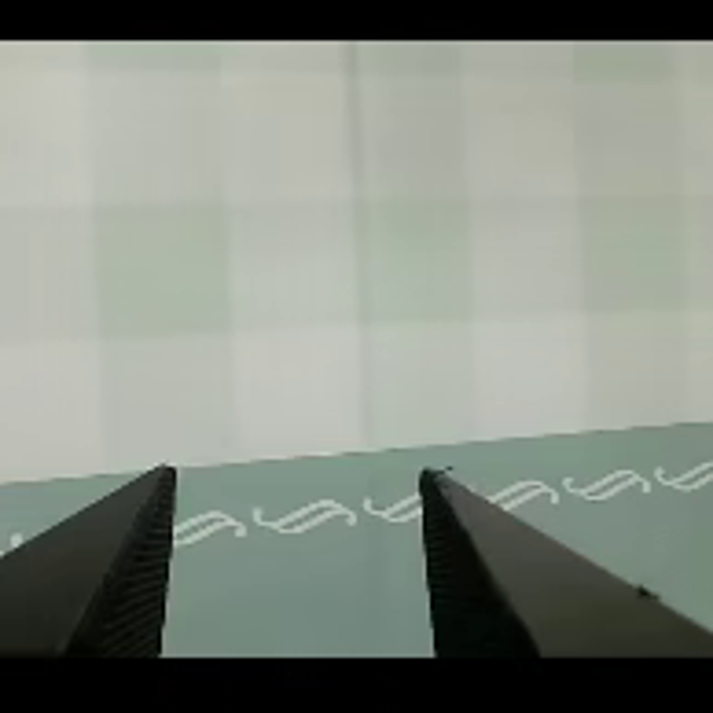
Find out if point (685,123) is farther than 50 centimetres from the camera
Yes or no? No
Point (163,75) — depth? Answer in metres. Roughly 0.258 metres.
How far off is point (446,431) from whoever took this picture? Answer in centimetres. It's 28.4 centimetres away.
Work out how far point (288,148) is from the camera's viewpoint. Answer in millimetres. Around 269 millimetres.
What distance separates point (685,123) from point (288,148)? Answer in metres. Somewhere around 0.141 metres.
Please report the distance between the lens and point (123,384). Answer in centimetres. Maybe 25.4 centimetres.
